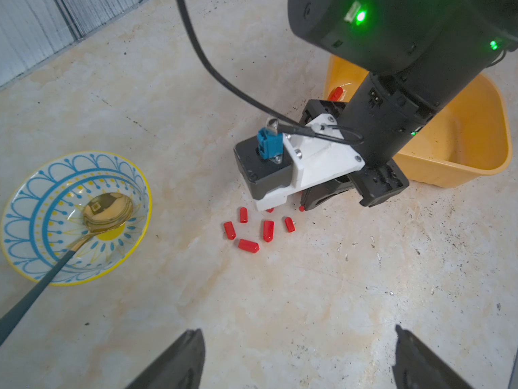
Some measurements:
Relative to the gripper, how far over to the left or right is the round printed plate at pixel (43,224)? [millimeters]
Left 234 millimeters

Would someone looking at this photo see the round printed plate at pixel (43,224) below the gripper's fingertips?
No

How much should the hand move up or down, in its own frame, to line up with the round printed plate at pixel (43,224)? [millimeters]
Down 23 millimeters

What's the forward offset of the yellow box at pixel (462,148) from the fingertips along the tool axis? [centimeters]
28.3 centimeters

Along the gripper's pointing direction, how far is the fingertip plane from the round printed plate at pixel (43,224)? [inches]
4.8 inches

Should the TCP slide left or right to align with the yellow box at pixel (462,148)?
Right

